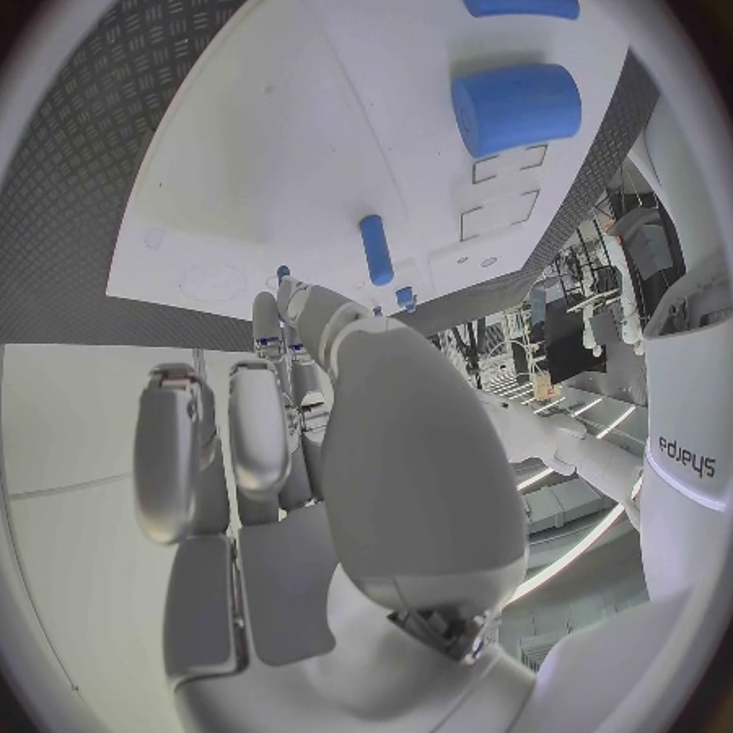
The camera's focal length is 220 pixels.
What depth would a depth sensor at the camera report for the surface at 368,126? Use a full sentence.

The image puts the surface at 368,126 at a depth of 88 mm.

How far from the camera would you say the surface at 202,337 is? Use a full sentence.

The depth of the surface at 202,337 is 275 mm.

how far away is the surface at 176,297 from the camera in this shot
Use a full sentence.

From the lens, the surface at 176,297 is about 162 mm away.

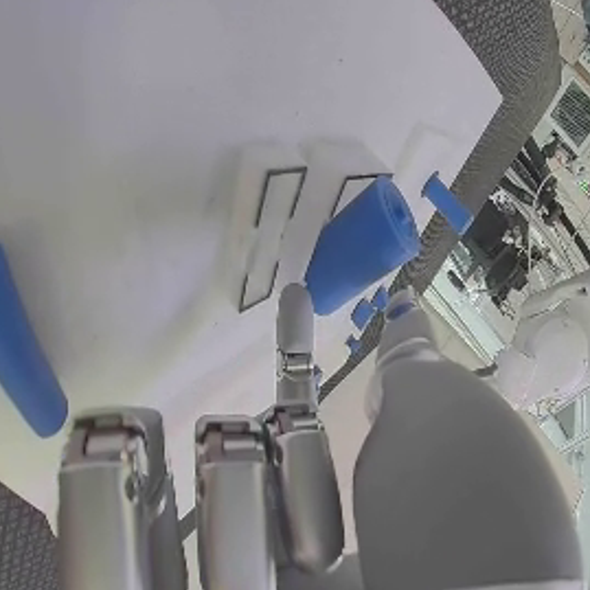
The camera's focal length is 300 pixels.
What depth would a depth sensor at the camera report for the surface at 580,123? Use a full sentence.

The image puts the surface at 580,123 at a depth of 1470 mm.

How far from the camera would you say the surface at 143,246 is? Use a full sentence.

The depth of the surface at 143,246 is 89 mm.

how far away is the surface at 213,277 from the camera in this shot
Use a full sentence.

From the lens, the surface at 213,277 is about 123 mm away.

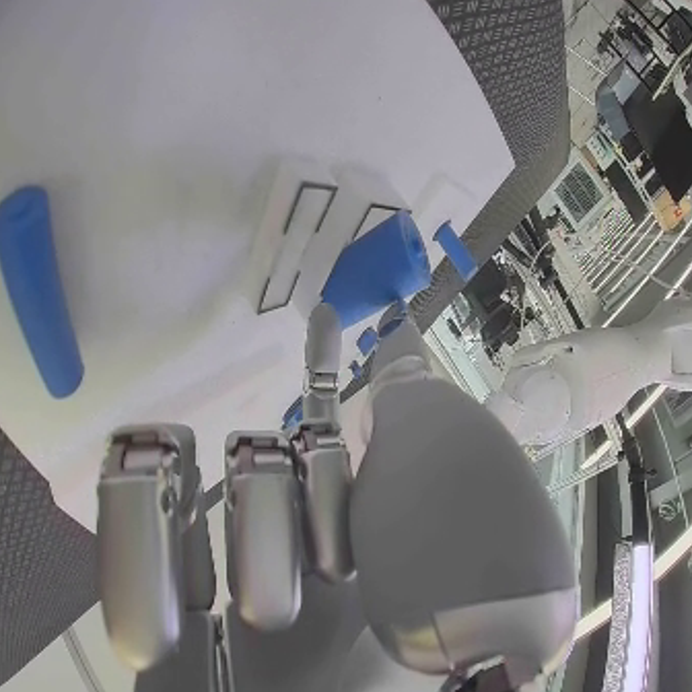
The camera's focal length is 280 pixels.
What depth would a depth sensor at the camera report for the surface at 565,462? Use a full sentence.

The image puts the surface at 565,462 at a depth of 1843 mm.

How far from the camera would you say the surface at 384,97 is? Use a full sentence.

The depth of the surface at 384,97 is 97 mm.

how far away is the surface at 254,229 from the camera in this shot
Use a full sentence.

From the lens, the surface at 254,229 is about 105 mm away.

